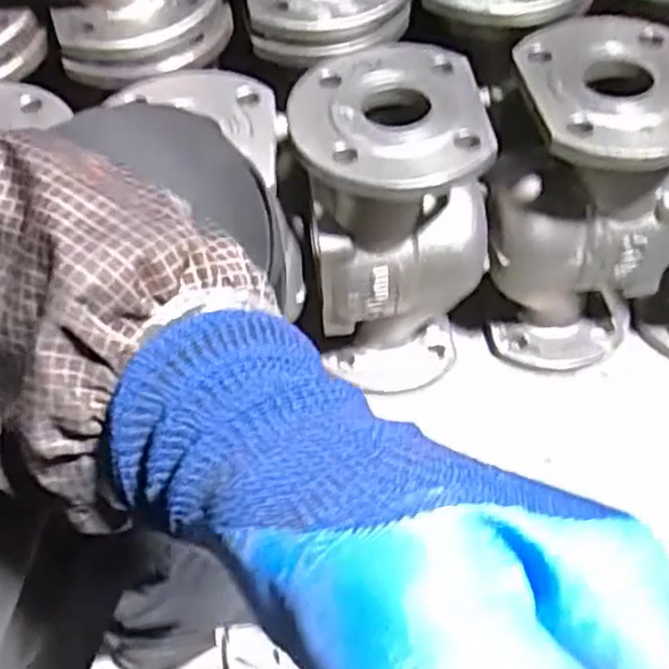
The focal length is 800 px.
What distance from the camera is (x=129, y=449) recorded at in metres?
0.18

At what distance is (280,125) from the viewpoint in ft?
2.42

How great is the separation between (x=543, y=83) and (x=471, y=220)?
0.366ft

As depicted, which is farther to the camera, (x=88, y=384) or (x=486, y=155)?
(x=486, y=155)

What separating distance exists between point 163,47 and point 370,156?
0.21 meters

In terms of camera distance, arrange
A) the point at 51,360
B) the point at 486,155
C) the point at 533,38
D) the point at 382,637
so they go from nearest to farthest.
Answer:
the point at 382,637 < the point at 51,360 < the point at 486,155 < the point at 533,38

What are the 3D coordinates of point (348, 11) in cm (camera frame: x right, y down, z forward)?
(1.0, -24.9, 63.4)

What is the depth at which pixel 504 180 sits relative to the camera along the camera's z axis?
0.68 meters

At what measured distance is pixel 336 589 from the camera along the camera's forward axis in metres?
0.13

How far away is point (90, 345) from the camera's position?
176 millimetres

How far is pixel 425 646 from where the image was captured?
121mm

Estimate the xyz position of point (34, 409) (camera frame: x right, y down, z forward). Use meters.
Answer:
(-0.069, 0.017, 0.180)

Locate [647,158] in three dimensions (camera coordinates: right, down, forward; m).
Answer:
(0.212, -0.118, 0.567)

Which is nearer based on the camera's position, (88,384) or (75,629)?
(88,384)

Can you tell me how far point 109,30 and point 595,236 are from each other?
0.42 meters

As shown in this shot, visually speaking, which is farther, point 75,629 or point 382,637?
point 75,629

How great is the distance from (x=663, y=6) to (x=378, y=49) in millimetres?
221

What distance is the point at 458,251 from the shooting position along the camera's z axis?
2.174 feet

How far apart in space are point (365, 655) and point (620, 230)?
0.60m

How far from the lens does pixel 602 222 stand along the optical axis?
2.157 feet

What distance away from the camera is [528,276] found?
0.70 metres

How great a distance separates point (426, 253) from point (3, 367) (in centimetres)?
49.6

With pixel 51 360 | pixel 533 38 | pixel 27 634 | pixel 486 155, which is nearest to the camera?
pixel 51 360
